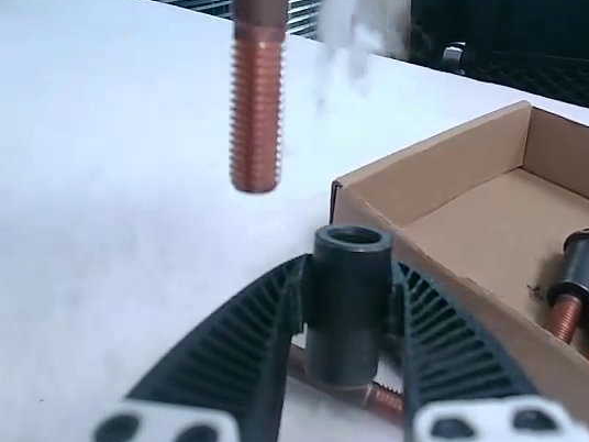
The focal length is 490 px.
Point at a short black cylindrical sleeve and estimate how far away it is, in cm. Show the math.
Pixel: (348, 306)
Edges: (336, 389), (357, 226)
Span in pixels = sqrt((357 - 336)^2 + (389 - 226)^2) = 164 px
True span: about 4.2 cm
Depth = focal length * true span / span in pixels = 490 * 4.2 / 164 = 12.5 cm
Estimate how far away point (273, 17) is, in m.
0.097
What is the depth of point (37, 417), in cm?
16.2
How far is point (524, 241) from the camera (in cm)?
25.8
